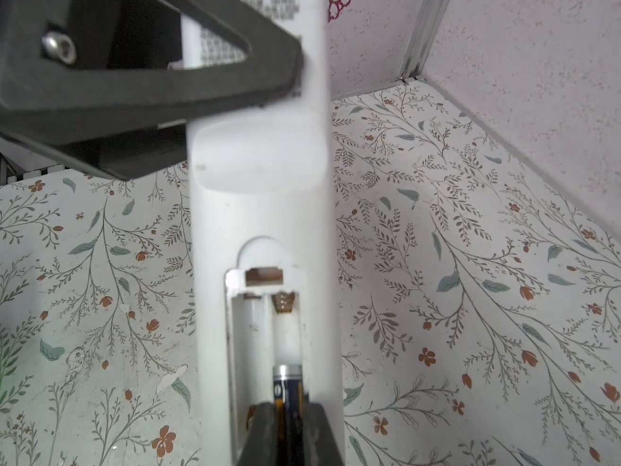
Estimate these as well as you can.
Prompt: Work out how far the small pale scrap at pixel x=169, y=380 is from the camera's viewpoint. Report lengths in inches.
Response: 10.9 inches

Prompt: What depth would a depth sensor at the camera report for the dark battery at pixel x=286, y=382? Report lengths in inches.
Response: 3.6 inches

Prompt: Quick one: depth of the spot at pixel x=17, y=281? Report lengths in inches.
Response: 12.2 inches

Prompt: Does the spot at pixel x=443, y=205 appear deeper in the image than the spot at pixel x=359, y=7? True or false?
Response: false

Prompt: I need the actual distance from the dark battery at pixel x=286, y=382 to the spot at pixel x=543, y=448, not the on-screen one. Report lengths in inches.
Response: 12.4 inches

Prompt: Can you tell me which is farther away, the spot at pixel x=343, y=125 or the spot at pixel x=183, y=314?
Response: the spot at pixel x=343, y=125

